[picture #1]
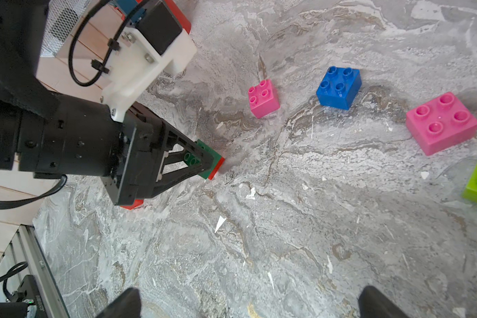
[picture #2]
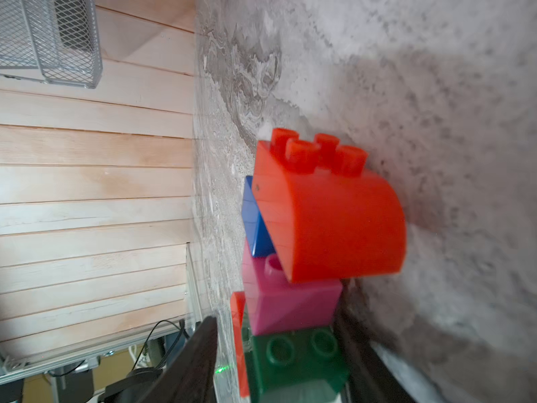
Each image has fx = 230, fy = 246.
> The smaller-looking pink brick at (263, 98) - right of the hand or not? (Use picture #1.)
yes
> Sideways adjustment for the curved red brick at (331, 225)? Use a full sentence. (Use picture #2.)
Measured left/right from the fingertips, the curved red brick at (331, 225) sits 0.014 m to the right.
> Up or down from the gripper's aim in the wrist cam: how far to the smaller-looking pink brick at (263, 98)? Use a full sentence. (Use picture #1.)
For the arm to point straight at the smaller-looking pink brick at (263, 98), its up/down shift in the gripper's own frame is 0.034 m up.
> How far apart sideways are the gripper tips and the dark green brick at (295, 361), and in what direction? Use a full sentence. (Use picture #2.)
The left/right gap between the gripper fingers and the dark green brick at (295, 361) measures 0.005 m to the right.
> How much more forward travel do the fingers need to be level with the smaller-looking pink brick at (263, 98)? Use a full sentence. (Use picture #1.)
The axial distance from the jaws to the smaller-looking pink brick at (263, 98) is 0.223 m.
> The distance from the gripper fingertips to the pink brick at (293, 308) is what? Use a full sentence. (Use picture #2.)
The pink brick at (293, 308) sits 0.027 m from the gripper's fingertips.
